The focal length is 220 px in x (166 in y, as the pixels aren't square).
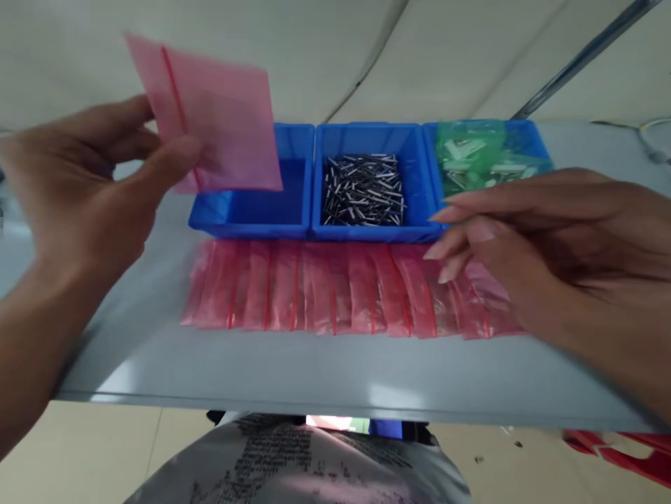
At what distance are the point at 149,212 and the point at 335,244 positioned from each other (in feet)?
0.477

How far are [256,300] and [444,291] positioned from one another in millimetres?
156

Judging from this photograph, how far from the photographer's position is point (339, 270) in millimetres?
197

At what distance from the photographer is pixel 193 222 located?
167 millimetres

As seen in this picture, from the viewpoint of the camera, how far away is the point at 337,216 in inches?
8.40

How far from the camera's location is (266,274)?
186 millimetres

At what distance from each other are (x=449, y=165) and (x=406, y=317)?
177 millimetres

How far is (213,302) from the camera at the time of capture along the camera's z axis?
174mm

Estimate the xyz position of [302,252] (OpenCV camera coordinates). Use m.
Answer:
(-0.032, 0.000, 0.201)

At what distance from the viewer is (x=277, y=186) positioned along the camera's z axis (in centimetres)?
17.3

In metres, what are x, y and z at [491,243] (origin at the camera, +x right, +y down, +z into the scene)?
(0.072, -0.005, 0.114)

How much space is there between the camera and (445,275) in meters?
0.149

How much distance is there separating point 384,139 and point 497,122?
96mm

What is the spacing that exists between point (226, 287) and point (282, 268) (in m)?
0.052

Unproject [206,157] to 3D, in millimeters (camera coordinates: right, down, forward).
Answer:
(-87, -85, 138)

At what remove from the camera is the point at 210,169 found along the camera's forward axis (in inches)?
5.60

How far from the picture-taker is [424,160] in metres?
0.202
